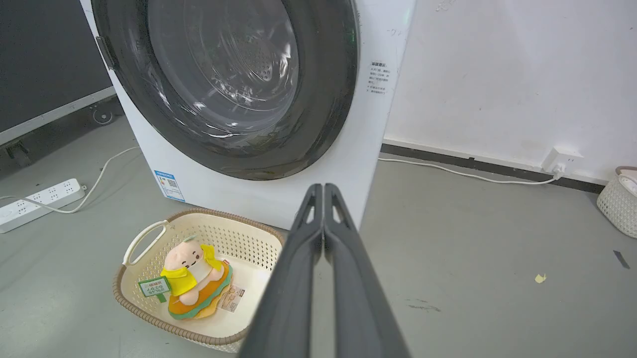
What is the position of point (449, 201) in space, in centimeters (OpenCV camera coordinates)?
(46.0, 8.8, 84.5)

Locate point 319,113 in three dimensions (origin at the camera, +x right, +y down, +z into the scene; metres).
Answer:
(0.003, -0.100, 0.390)

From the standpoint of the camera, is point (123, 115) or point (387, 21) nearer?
point (387, 21)

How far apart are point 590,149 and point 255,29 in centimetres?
115.5

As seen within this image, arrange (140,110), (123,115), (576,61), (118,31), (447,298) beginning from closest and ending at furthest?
1. (118,31)
2. (140,110)
3. (447,298)
4. (576,61)
5. (123,115)

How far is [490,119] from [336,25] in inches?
31.58

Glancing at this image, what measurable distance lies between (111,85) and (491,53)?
1553mm

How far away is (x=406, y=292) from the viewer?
59.5 centimetres

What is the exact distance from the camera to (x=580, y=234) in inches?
29.17

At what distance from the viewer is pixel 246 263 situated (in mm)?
615

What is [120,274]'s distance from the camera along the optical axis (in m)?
0.439

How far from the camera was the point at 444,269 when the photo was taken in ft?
2.123

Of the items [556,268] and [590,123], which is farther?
[590,123]

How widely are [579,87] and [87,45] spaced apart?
5.962ft

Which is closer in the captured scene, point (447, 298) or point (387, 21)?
point (387, 21)

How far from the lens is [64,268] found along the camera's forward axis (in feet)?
1.962

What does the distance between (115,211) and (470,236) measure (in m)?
1.100

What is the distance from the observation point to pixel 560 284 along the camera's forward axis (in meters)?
0.612

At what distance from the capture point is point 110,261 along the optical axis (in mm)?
619

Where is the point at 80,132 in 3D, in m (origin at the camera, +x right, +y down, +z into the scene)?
(-1.127, -0.211, 1.123)

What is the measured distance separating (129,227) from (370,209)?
0.734 metres

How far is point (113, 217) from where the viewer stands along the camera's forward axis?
73.3 centimetres

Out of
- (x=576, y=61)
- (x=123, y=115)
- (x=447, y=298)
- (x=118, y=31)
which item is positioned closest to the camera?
(x=118, y=31)
